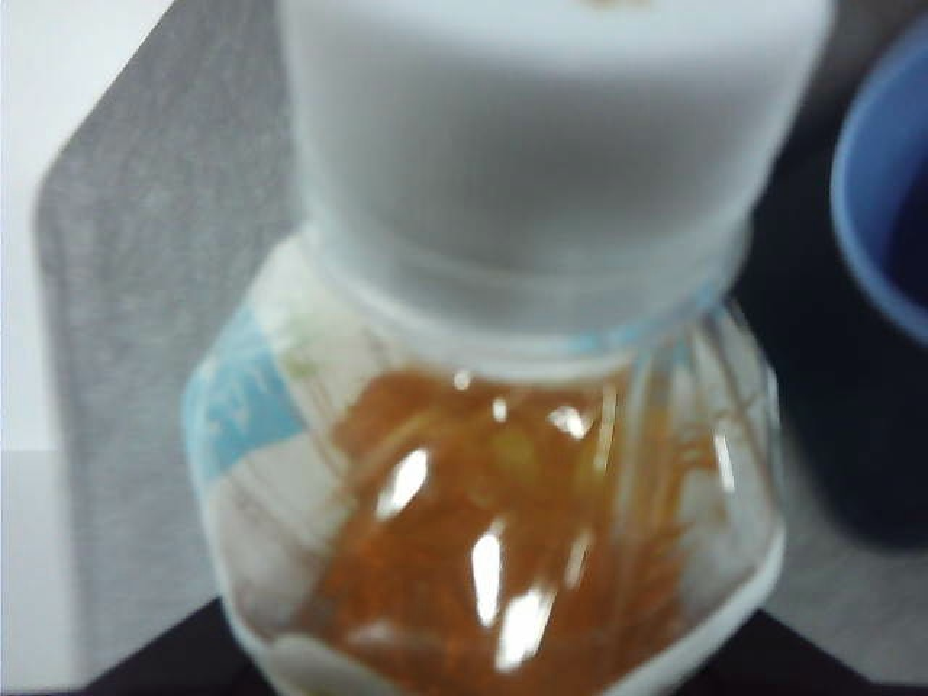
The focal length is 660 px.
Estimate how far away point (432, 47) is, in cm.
28.2
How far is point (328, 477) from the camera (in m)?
0.166
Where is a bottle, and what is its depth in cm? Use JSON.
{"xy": [537, 235], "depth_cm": 31.1}
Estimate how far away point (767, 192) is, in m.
0.282
